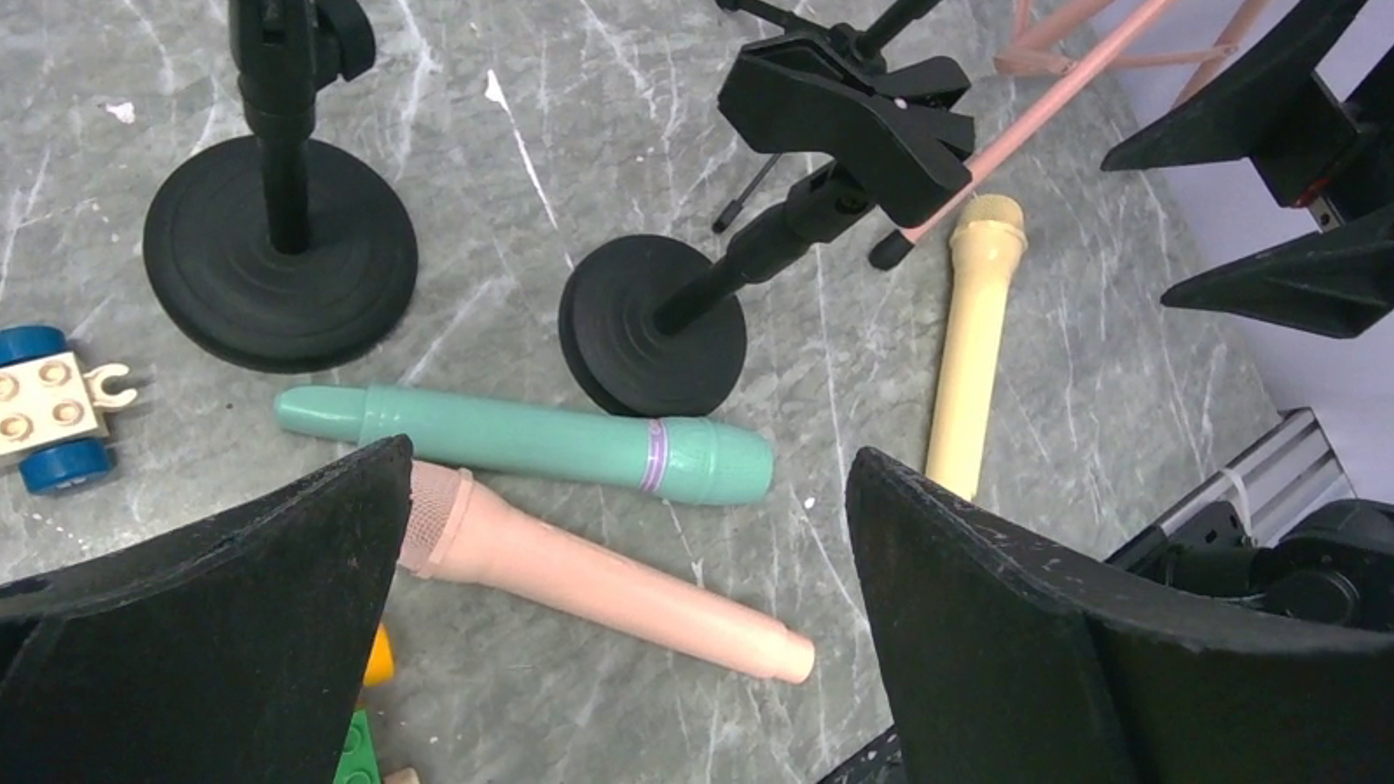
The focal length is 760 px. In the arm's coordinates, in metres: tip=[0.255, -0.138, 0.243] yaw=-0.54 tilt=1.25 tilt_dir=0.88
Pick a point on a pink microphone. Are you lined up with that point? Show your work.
Pink microphone: pixel (476, 543)
Spot straight below the gripper: (454, 543)
Error right in the picture ≈ 0.010 m
Error up in the picture ≈ 0.001 m
Picture right, in the arm's axes = (cos(yaw), sin(yaw)) = (cos(-0.54), sin(-0.54)) = (0.858, -0.514)
Picture up, in the arm's axes = (-sin(yaw), cos(yaw)) = (0.514, 0.858)
Move = error right × picture right + error up × picture up = 0.010 × (0.858, -0.514) + 0.001 × (0.514, 0.858) = (0.009, -0.004) m
New position = tip + move = (0.255, -0.138) + (0.009, -0.004) = (0.264, -0.142) m
Length of the move = √(0.009² + (-0.004)²) = 0.010 m
Lined up (within 0.02 m)? 0.010 < 0.02, so yes
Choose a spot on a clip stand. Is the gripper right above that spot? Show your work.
Clip stand: pixel (280, 238)
Spot straight below the gripper: (454, 543)
Error right in the picture ≈ -0.085 m
Error up in the picture ≈ 0.125 m
Picture right, in the arm's axes = (cos(yaw), sin(yaw)) = (cos(-0.54), sin(-0.54)) = (0.858, -0.514)
Picture up, in the arm's axes = (-sin(yaw), cos(yaw)) = (0.514, 0.858)
Move = error right × picture right + error up × picture up = -0.085 × (0.858, -0.514) + 0.125 × (0.514, 0.858) = (-0.009, 0.151) m
New position = tip + move = (0.255, -0.138) + (-0.009, 0.151) = (0.246, 0.013) m
Length of the move = √((-0.009)² + 0.151²) = 0.151 m
Lined up (within 0.02 m)? 0.151 ≥ 0.02, so no
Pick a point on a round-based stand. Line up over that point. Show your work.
Round-based stand: pixel (650, 374)
Spot straight below the gripper: (454, 543)
Error right in the picture ≈ 0.099 m
Error up in the picture ≈ 0.095 m
Picture right, in the arm's axes = (cos(yaw), sin(yaw)) = (cos(-0.54), sin(-0.54)) = (0.858, -0.514)
Picture up, in the arm's axes = (-sin(yaw), cos(yaw)) = (0.514, 0.858)
Move = error right × picture right + error up × picture up = 0.099 × (0.858, -0.514) + 0.095 × (0.514, 0.858) = (0.134, 0.031) m
New position = tip + move = (0.255, -0.138) + (0.134, 0.031) = (0.389, -0.107) m
Length of the move = √(0.134² + 0.031²) = 0.138 m
Already lined up (within 0.02 m)? 0.138 ≥ 0.02, so no
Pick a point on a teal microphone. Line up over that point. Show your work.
Teal microphone: pixel (687, 460)
Spot straight below the gripper: (454, 543)
Error right in the picture ≈ 0.109 m
Error up in the picture ≈ 0.046 m
Picture right, in the arm's axes = (cos(yaw), sin(yaw)) = (cos(-0.54), sin(-0.54)) = (0.858, -0.514)
Picture up, in the arm's axes = (-sin(yaw), cos(yaw)) = (0.514, 0.858)
Move = error right × picture right + error up × picture up = 0.109 × (0.858, -0.514) + 0.046 × (0.514, 0.858) = (0.117, -0.017) m
New position = tip + move = (0.255, -0.138) + (0.117, -0.017) = (0.372, -0.155) m
Length of the move = √(0.117² + (-0.017)²) = 0.118 m
Already lined up (within 0.02 m)? 0.118 ≥ 0.02, so no
